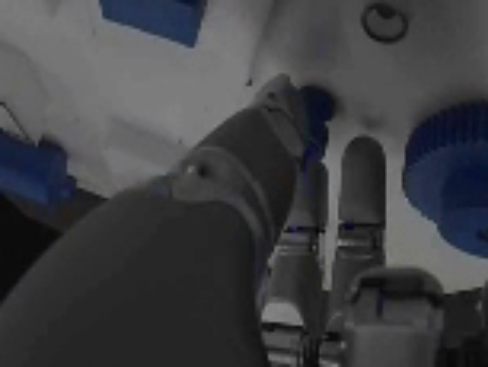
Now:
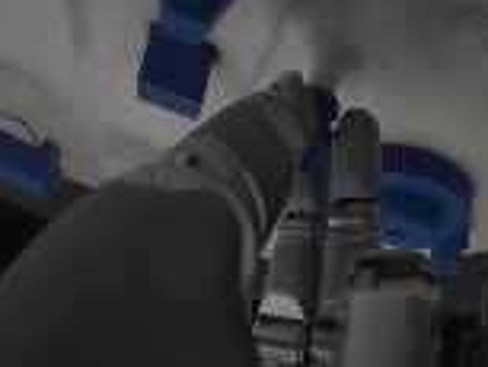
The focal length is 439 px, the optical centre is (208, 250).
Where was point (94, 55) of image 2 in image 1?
[72, 0]
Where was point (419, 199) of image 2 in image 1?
out of view
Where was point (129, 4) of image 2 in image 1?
out of view
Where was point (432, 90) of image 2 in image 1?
out of view
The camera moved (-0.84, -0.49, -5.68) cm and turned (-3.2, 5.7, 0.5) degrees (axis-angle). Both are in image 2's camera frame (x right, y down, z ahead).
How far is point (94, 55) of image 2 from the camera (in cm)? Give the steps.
Same point in image 1: (72, 0)
Lens distortion: too large to triangulate
Depth ~ 17.9 cm
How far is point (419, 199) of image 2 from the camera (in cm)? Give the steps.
Same point in image 1: out of view, so can't triangulate
Depth ~ 16.9 cm
